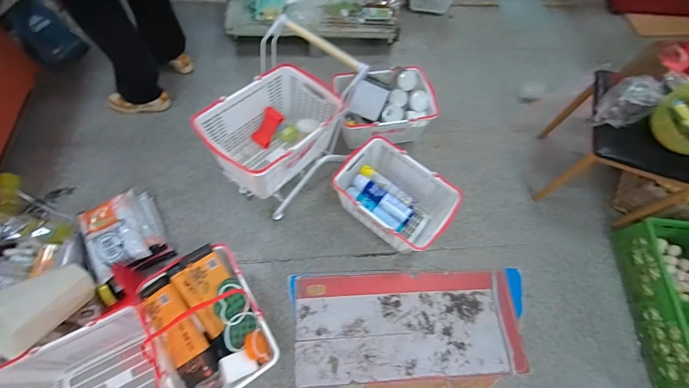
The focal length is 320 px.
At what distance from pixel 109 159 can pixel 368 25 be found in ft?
4.552

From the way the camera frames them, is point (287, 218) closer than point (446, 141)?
Yes

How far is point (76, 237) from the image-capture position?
45.91 inches

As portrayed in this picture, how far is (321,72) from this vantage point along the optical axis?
1855 mm

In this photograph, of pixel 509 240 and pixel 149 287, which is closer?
pixel 149 287

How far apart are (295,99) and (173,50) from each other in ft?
2.691

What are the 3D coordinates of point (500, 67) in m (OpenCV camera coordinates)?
(0.868, -0.700, 1.776)

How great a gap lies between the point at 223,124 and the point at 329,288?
0.736 meters

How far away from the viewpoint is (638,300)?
4.264 feet

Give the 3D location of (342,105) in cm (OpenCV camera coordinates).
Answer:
(-0.8, -28.8, 104.8)

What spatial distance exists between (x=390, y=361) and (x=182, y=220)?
1016mm

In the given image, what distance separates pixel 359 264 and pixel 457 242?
1.427ft

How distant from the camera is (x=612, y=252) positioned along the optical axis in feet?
4.673

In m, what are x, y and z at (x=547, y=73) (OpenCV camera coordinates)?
(1.084, -0.643, 1.707)

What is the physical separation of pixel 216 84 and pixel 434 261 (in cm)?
142.4

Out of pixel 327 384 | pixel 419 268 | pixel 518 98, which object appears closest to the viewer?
pixel 327 384

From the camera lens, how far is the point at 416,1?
184.4 centimetres

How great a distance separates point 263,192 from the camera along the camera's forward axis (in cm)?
108.7

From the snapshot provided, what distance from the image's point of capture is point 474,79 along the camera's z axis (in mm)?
1758

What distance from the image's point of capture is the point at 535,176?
153.4 centimetres

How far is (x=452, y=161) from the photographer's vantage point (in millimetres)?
1565

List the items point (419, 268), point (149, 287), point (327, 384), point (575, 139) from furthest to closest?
1. point (575, 139)
2. point (419, 268)
3. point (327, 384)
4. point (149, 287)
